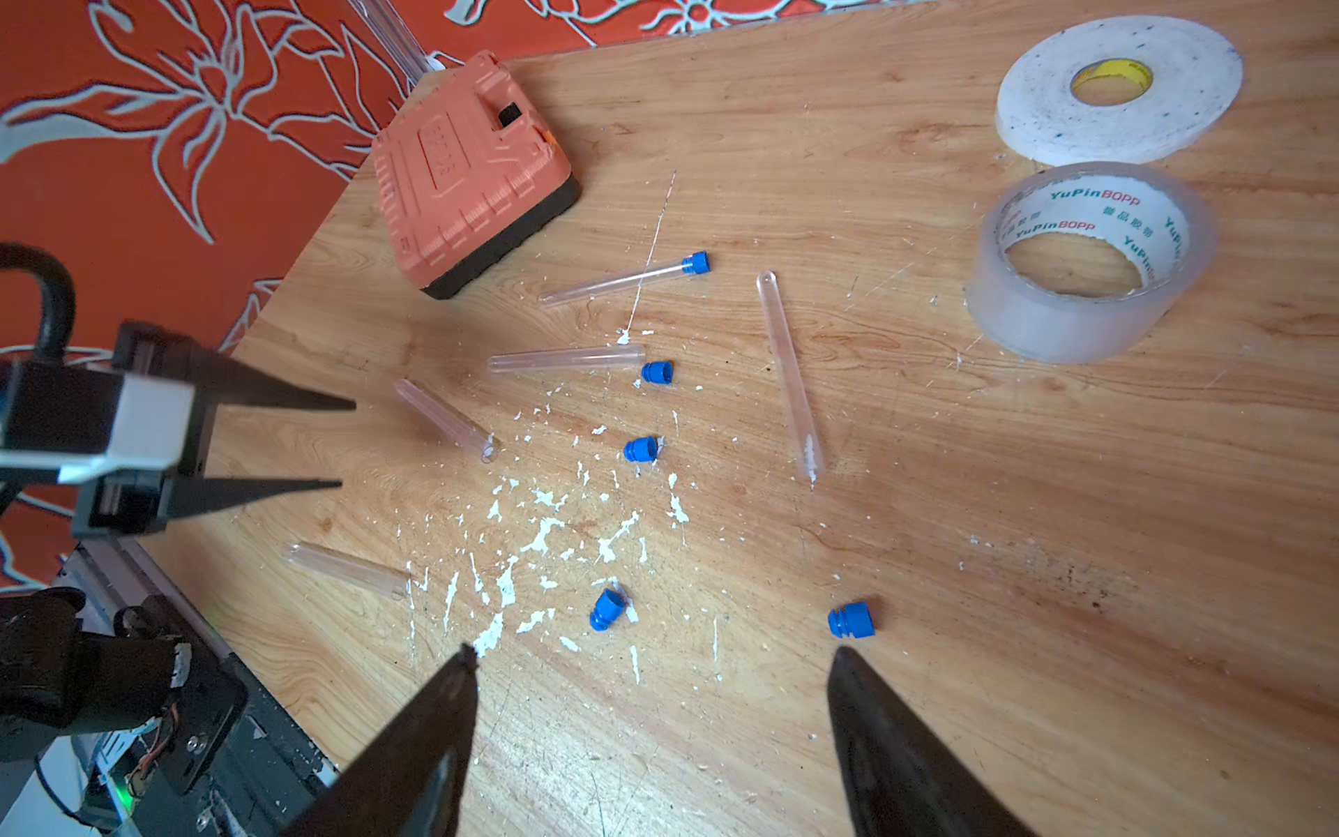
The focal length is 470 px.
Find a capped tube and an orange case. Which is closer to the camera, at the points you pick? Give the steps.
Capped tube: pixel (623, 280), depth ≈ 41.5 cm
Orange case: pixel (464, 166), depth ≈ 47.9 cm
Depths: 41.5 < 47.9
Answer: capped tube
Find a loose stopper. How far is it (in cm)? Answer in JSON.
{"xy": [851, 621], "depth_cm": 24.1}
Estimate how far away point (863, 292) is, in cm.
32.8
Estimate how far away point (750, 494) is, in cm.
29.8
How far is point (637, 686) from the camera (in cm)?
27.6
